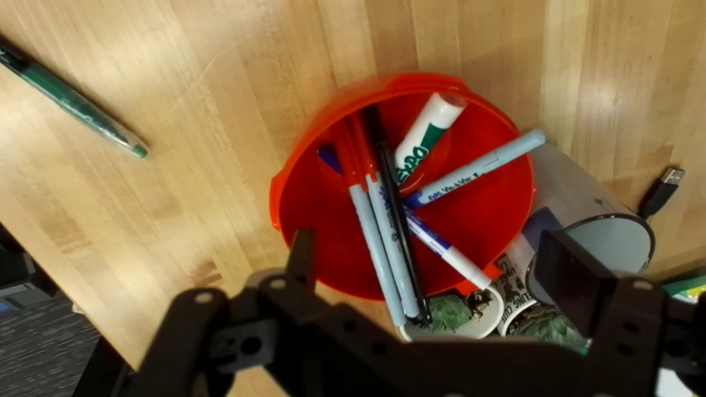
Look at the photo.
distance from camera to the point at (535, 205)?
Estimated at 238 millimetres.
distance from camera to the point at (618, 368)?
Estimated at 76 millimetres.
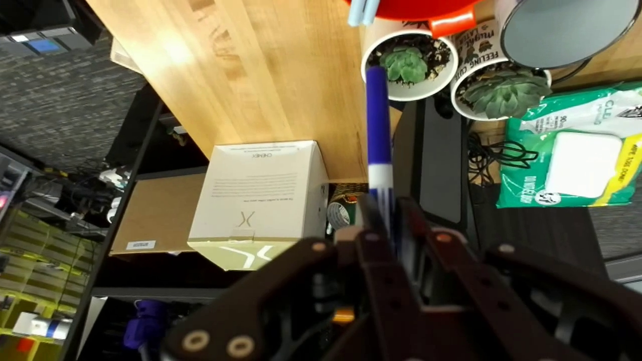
distance from camera to the point at (51, 234)?
Estimated at 2871 millimetres.
distance from camera to the point at (310, 190)?
Estimated at 494 millimetres.
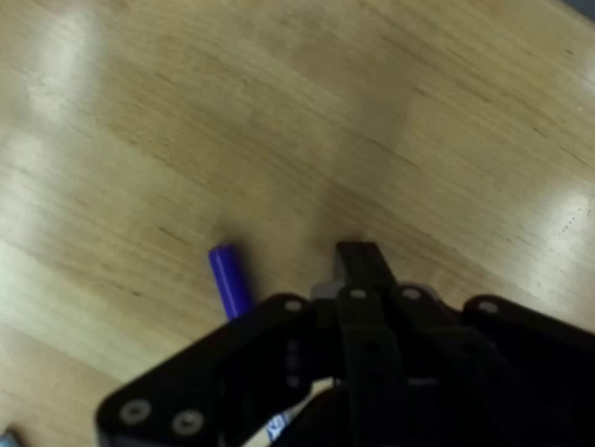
distance from camera to the point at (490, 290)?
Estimated at 179 millimetres.
distance from camera to the point at (357, 344)?
Estimated at 97 millimetres.
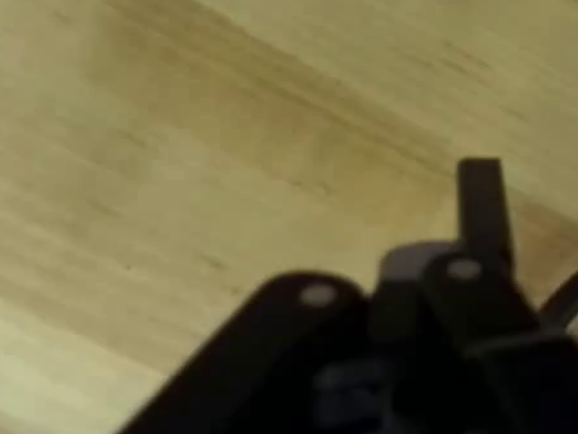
distance from camera to the point at (234, 104)?
Estimated at 218 millimetres.
distance from camera to the point at (43, 233)?
Estimated at 226 millimetres.
